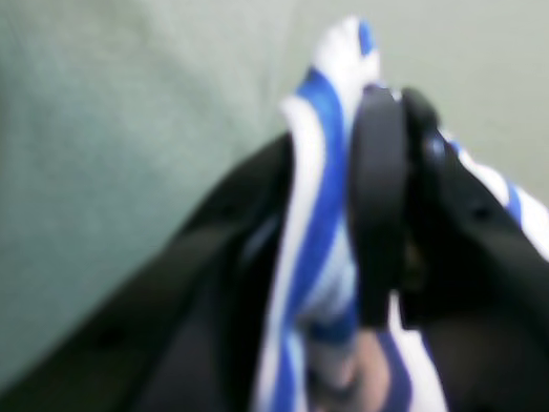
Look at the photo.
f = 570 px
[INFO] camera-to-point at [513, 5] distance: 24 cm
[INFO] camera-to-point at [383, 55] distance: 22 cm
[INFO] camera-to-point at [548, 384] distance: 6 cm
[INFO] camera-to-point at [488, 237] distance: 8 cm
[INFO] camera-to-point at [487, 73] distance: 24 cm
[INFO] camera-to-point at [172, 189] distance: 19 cm
